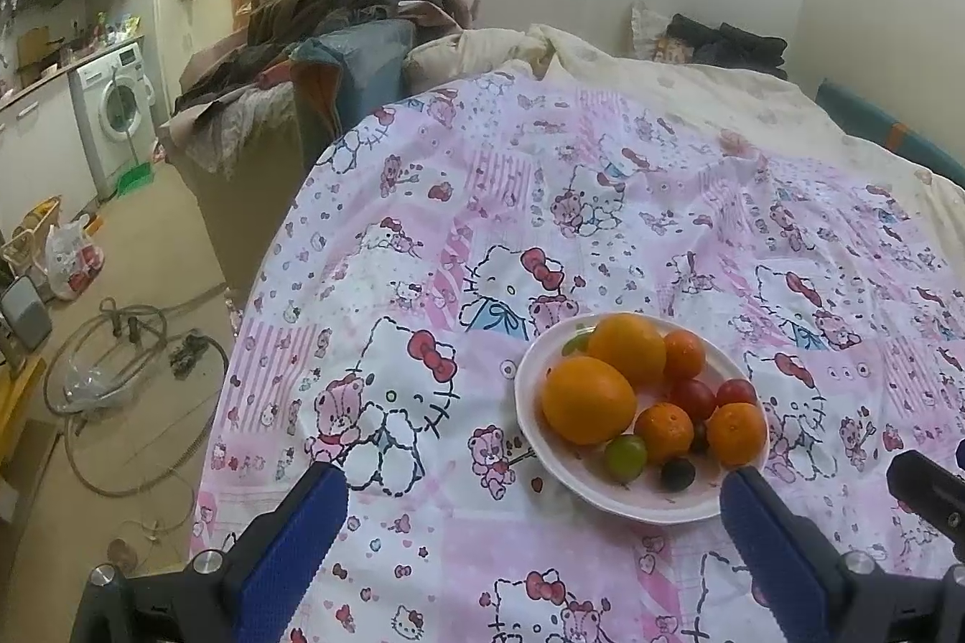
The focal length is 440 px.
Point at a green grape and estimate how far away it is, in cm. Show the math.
Location: (625, 457)
Edges: (605, 469), (646, 447)
Apparent size = sqrt((646 - 605)^2 + (469 - 447)^2) = 47 px
Physical size: about 3.0 cm
Distance from the camera = focal length * physical size / apparent size = 440 * 3.0 / 47 = 28.1 cm
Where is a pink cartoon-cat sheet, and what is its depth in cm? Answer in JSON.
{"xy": [502, 255], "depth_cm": 43.4}
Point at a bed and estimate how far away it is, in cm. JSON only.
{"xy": [782, 118], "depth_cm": 99.4}
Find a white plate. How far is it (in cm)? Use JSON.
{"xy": [646, 498], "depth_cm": 27.5}
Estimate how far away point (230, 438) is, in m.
0.282
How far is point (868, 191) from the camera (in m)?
0.708
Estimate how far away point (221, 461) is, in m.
0.270
